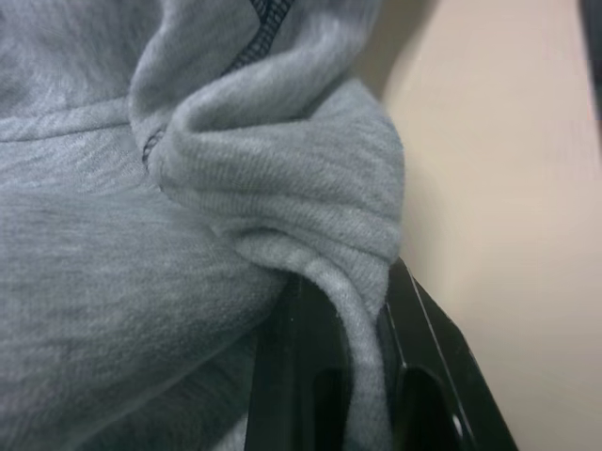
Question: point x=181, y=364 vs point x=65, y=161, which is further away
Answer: point x=65, y=161

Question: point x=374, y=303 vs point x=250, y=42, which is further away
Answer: point x=250, y=42

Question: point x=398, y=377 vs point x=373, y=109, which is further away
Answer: point x=373, y=109

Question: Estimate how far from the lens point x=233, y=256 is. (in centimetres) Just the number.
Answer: 6.9

